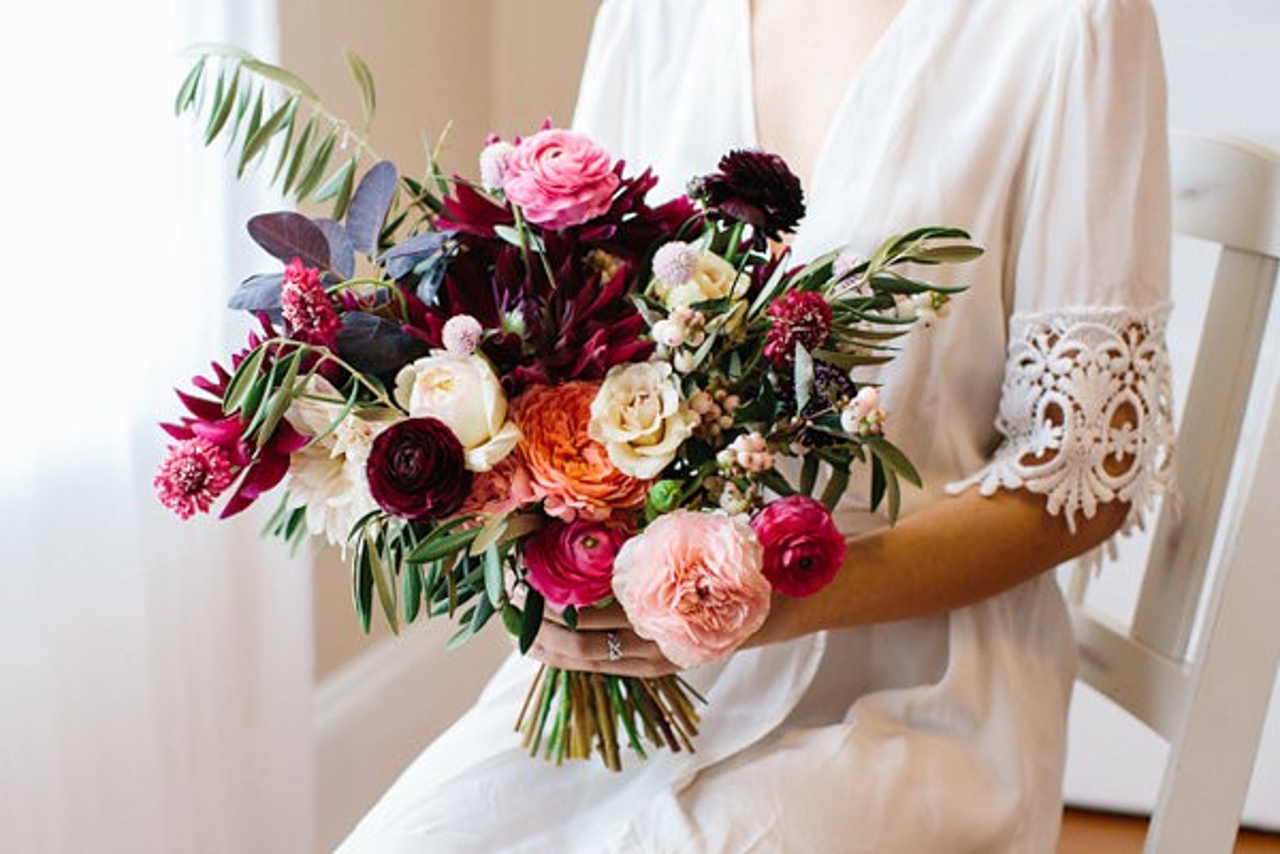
Operator: In this image, is the bouquet near (547, 393) narrower than 19 cm?
Robot: no
Operator: Which is closer: the bouquet stems, the pink ranunculus near (694, 586)?
Robot: Looks like the pink ranunculus.
Operator: Width of the pink ranunculus near (694, 586) please.
Robot: About 7.4 cm, judging by the image.
